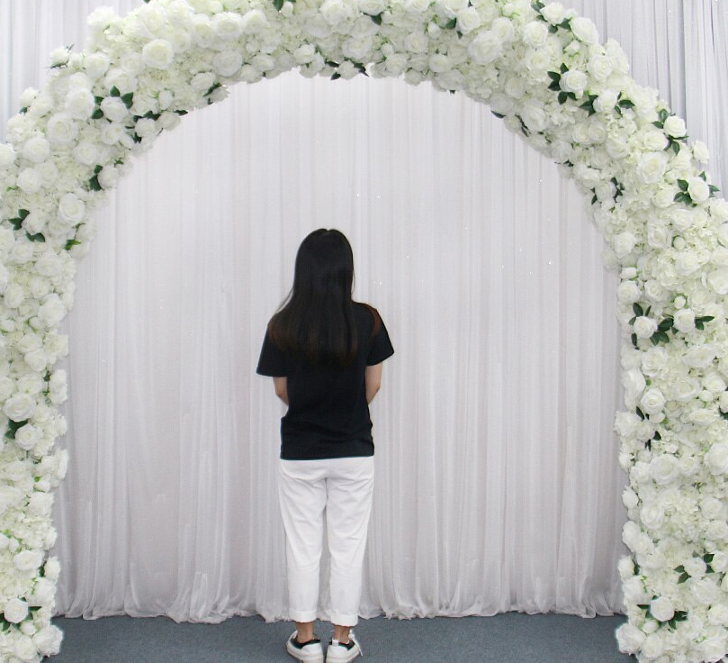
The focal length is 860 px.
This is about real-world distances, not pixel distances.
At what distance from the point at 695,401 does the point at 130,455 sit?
7.19ft

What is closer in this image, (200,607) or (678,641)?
(678,641)

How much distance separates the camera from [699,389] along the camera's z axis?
9.66 ft

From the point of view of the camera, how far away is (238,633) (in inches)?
133

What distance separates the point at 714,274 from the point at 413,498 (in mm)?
1504

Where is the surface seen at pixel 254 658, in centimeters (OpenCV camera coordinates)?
(-40, 119, 316)

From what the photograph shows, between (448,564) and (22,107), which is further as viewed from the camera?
(448,564)

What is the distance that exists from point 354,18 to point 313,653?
217cm

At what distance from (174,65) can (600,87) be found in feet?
4.66

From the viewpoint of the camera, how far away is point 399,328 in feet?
11.8

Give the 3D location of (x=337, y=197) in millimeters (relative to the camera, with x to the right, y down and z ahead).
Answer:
(-112, -555, 3561)

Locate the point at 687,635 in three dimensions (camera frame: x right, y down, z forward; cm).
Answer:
(109, 103, 297)

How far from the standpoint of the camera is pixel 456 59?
2.85 meters

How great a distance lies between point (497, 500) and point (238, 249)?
4.92 ft

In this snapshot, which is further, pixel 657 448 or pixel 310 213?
pixel 310 213

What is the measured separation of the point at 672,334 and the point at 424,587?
4.85 ft

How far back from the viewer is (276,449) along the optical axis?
140 inches

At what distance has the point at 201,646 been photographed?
3.25m

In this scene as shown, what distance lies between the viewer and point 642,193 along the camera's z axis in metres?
2.93

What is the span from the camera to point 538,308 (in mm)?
3631

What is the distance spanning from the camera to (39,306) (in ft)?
9.63
